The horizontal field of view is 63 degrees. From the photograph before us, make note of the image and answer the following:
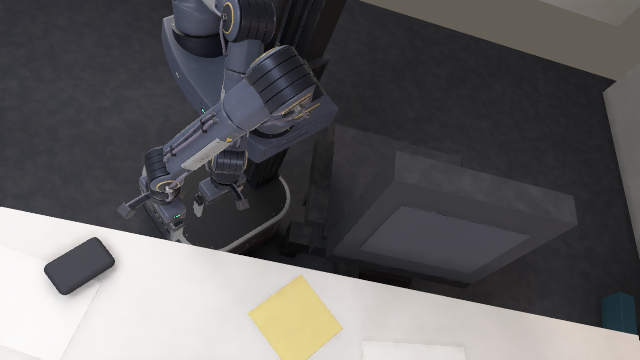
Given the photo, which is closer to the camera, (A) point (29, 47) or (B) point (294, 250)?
(B) point (294, 250)

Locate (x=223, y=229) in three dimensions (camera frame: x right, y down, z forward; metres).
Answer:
(-0.355, 0.182, 1.938)

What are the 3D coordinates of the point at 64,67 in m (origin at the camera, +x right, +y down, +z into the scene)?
(-1.139, -0.501, 2.349)

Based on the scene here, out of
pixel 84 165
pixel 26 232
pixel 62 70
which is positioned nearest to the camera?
pixel 26 232

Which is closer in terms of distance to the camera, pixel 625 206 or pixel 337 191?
pixel 337 191

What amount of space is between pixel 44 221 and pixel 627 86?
321.8 centimetres

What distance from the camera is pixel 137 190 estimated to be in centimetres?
217.9

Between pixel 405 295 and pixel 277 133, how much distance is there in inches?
22.89

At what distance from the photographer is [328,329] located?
1.367 metres

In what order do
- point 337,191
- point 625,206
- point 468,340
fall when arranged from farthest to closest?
point 625,206 > point 337,191 > point 468,340

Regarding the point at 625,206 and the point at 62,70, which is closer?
the point at 62,70

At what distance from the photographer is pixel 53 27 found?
243.0 centimetres

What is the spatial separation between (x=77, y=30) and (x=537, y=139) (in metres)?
2.476

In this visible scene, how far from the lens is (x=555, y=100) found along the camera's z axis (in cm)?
320.6

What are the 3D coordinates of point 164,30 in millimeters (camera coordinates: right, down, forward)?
(-409, -394, 1388)

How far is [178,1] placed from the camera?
130.5cm

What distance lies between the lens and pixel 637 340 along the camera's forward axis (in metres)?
1.634

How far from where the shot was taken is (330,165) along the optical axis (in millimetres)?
1697

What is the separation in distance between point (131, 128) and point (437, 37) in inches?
73.47

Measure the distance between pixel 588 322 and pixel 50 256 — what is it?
7.714 ft

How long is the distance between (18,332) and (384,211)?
880 millimetres

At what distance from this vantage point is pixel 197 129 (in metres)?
0.920

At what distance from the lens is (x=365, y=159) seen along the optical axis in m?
1.861
